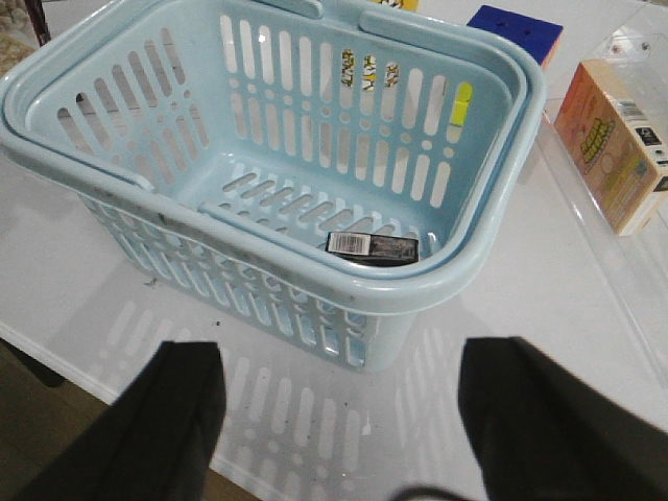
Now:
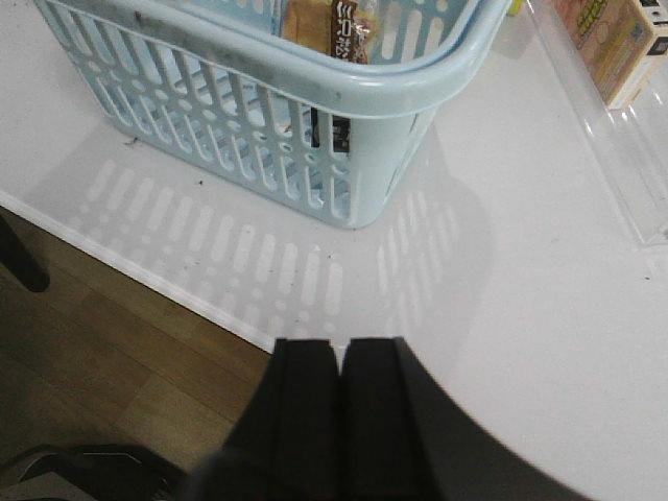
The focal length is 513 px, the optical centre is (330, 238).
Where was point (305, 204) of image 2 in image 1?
[320, 350]
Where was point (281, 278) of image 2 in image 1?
[297, 428]
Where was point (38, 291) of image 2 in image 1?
[52, 386]
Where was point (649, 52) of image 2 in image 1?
[655, 189]
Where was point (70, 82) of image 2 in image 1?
[94, 220]
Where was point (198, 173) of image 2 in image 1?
[216, 313]
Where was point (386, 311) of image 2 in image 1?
[406, 466]
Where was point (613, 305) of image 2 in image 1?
hidden
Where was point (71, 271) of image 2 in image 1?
hidden
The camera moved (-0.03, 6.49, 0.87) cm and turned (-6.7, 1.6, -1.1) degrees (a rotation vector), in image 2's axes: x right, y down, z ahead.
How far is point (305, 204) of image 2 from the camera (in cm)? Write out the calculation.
Same point in image 1: (320, 350)
Lens distortion: small
Corrected for the turn = (320, 350) rotated by (6.7, -1.6, 1.1) degrees = (304, 288)
Shift in y = 288 - 204 = 84 px
Pixels from centre = 288 - 238 = 50 px
Depth = (focal length · move down - pixels from centre · move ahead) / shift = (513 · 6.49 - 50 · 0.87) / 84 = (3329.37 - 43.5) / 84 = 3285.87 / 84 = 39.1 cm
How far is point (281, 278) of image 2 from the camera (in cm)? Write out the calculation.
Same point in image 1: (297, 428)
Lens distortion: small
Corrected for the turn = (297, 428) rotated by (6.7, -1.6, 1.1) degrees = (281, 362)
Shift in y = 362 - 278 = 84 px
Pixels from centre = 362 - 238 = 124 px
Depth = (focal length · move down - pixels from centre · move ahead) / shift = (513 · 6.49 - 124 · 0.87) / 84 = (3329.37 - 107.88) / 84 = 3221.49 / 84 = 38.4 cm
